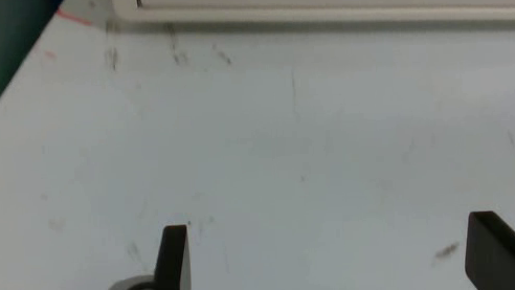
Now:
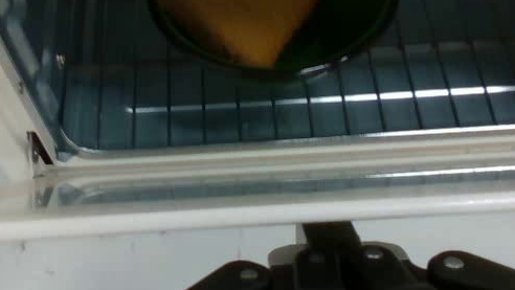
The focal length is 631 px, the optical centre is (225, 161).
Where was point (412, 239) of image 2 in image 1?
[430, 82]
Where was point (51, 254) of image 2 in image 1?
[138, 83]
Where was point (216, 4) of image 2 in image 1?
out of view
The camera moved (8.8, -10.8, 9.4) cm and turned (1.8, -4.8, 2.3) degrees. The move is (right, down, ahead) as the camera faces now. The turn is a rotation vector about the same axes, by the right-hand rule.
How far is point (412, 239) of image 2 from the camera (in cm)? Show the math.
Same point in image 1: (430, 82)
Lens distortion: small
With the camera's turn undone = (430, 82) rotated by (-1.8, 4.8, -2.3) degrees = (486, 90)
Disparity in y = 90 - 239 = -149 px
Pixels from centre = 90 - 161 = -71 px
Depth = (focal length · move down - pixels from centre · move ahead) / disparity = (631 · (-10.8) - (-71) · 9.4) / (-149) = (-6814.8 - (-667.4)) / (-149) = -6147.4 / (-149) = 41.3 cm
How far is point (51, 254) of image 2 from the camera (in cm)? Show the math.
Same point in image 1: (138, 83)
Lens distortion: small
With the camera's turn undone = (138, 83) rotated by (-1.8, 4.8, -2.3) degrees = (189, 106)
Disparity in y = 106 - 254 = -148 px
Pixels from centre = 106 - 161 = -55 px
Depth = (focal length · move down - pixels from centre · move ahead) / disparity = (631 · (-10.8) - (-55) · 9.4) / (-148) = (-6814.8 - (-517)) / (-148) = -6297.8 / (-148) = 42.6 cm
